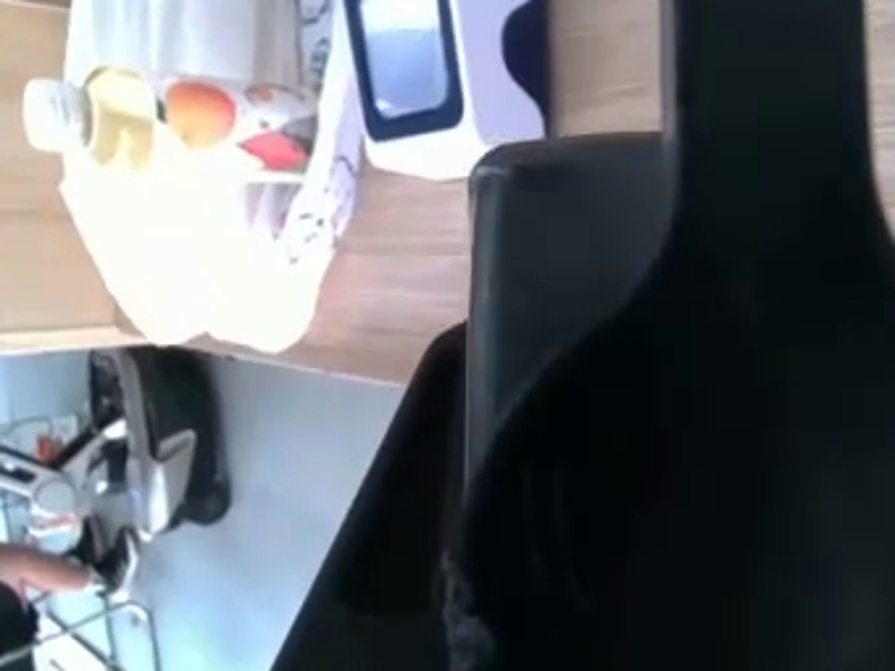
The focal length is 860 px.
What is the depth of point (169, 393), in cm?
236.0
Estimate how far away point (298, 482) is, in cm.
219.8
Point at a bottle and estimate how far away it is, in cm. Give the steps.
Position in the image: (135, 119)
Edge pixels: (163, 165), (173, 76)
Span in the image = sqrt((173 - 163)**2 + (165 - 76)**2) = 90 px
Real span ~ 5.4 cm
Distance = focal length * real span / span in the image = 860 * 5.4 / 90 = 51.6 cm
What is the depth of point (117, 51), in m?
0.567
